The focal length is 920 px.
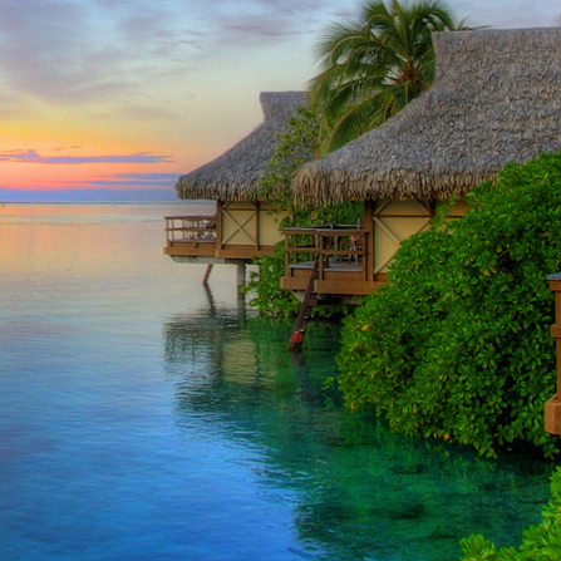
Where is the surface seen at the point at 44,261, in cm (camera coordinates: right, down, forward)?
(-1080, -84, 4128)

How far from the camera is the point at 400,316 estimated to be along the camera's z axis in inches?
430

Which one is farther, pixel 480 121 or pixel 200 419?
pixel 480 121

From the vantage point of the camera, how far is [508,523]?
802 centimetres

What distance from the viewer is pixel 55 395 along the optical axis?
13.4 meters

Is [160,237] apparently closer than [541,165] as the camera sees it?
No

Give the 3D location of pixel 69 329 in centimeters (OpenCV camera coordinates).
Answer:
(-473, 110, 2041)

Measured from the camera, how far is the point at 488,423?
10138 mm

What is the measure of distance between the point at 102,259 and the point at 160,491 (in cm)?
3659

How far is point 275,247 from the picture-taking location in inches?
867

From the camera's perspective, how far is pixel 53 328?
2056cm

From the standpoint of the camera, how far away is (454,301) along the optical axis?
10222 millimetres

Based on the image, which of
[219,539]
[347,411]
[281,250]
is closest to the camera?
[219,539]

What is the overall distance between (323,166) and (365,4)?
5.67 meters

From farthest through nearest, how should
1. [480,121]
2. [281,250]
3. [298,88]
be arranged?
[298,88], [281,250], [480,121]

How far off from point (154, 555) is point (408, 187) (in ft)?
30.0

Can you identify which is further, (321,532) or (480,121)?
(480,121)

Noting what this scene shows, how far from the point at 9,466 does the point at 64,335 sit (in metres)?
9.88

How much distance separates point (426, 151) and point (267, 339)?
5777 mm

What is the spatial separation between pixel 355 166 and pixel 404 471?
6.95 metres

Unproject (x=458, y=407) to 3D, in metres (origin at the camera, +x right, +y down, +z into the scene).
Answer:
(1.86, 1.32, 10.22)

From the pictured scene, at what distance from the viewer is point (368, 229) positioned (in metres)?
16.5

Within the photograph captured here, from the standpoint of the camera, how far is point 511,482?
365 inches
